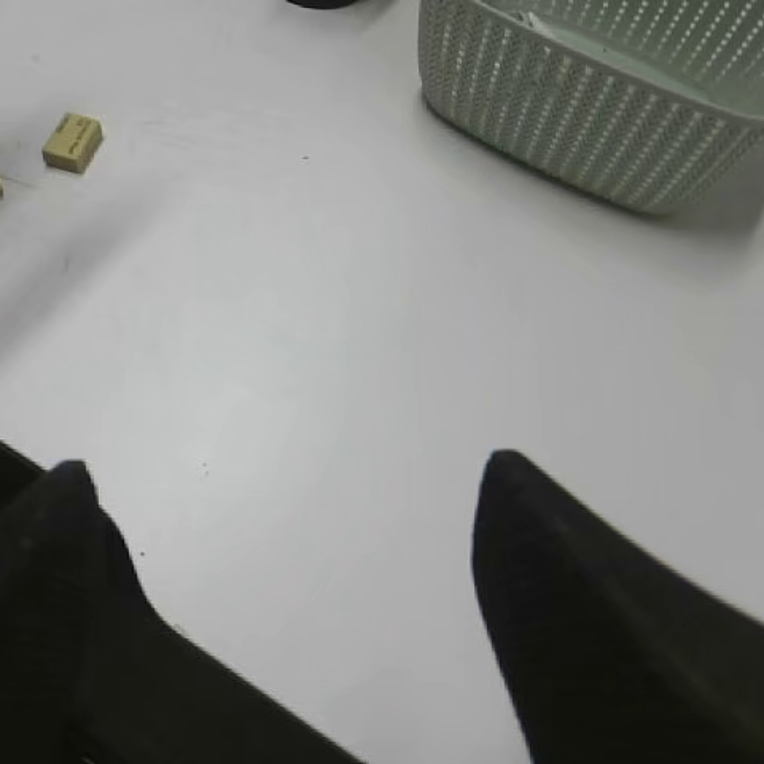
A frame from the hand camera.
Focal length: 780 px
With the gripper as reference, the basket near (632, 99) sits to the right.
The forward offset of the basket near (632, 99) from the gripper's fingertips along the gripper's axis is 293 mm.
